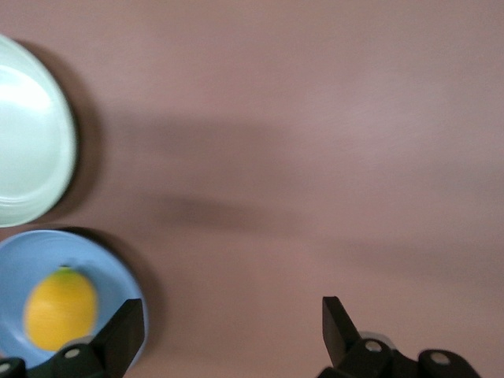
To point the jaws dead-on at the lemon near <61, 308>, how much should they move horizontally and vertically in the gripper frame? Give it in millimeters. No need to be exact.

Left by 186 mm, down by 78 mm

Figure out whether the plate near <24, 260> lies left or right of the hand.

Left

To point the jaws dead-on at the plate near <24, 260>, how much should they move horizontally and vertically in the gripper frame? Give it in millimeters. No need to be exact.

Left by 258 mm, down by 45 mm

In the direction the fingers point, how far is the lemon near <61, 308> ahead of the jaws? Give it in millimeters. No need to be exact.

Approximately 139 mm

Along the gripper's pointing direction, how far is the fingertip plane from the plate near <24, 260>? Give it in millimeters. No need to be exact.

Approximately 189 mm

